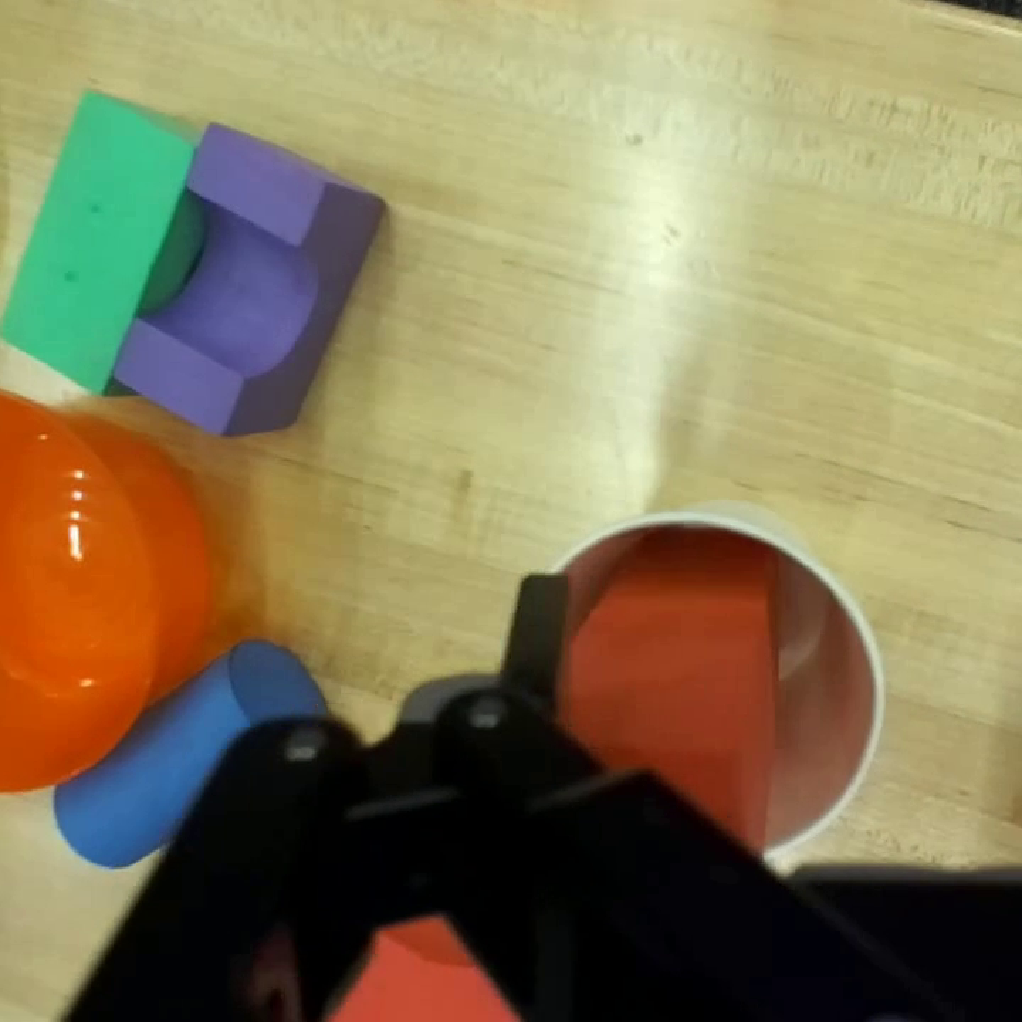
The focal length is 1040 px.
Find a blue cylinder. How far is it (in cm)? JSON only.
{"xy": [128, 799], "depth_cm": 30.3}
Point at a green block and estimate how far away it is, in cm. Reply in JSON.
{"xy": [121, 222], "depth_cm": 28.2}
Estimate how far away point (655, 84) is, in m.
0.288
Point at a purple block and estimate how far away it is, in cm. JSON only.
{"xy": [222, 352], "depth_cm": 29.1}
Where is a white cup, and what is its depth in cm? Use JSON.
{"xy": [828, 690], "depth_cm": 26.4}
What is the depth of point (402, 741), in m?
0.120
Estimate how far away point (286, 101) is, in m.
0.308
